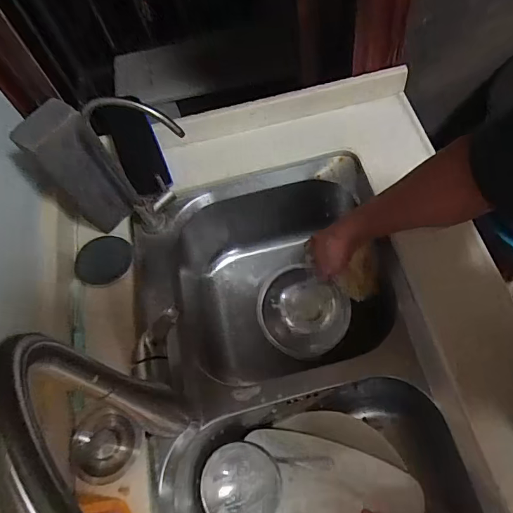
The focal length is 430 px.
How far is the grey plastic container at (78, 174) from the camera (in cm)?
60.6
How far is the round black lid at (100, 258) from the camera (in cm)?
66.3
